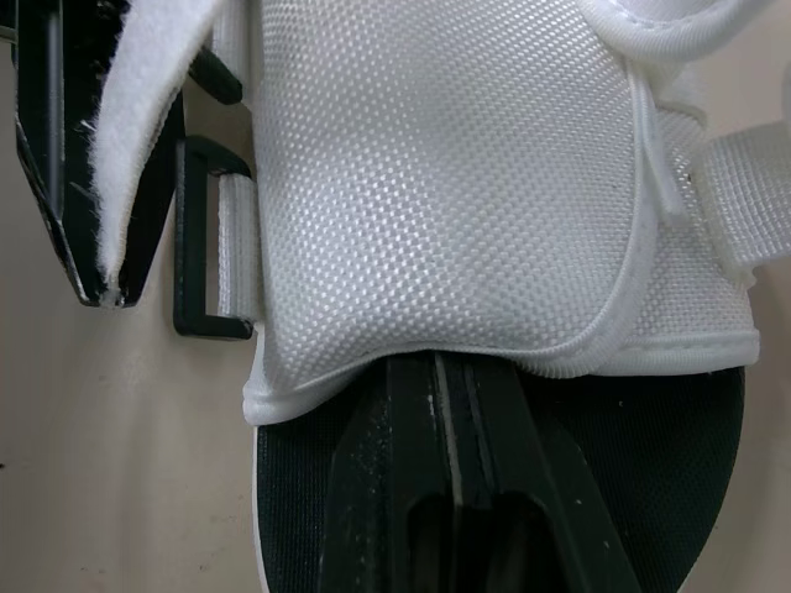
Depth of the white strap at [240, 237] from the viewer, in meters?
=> around 0.086 meters
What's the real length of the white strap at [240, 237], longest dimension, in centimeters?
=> around 2.5 centimeters
